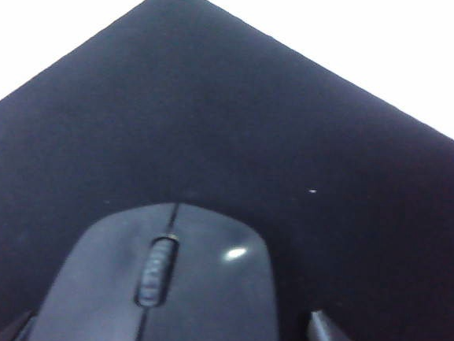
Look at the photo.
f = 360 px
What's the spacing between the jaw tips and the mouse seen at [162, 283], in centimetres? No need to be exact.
Something like 1 cm.
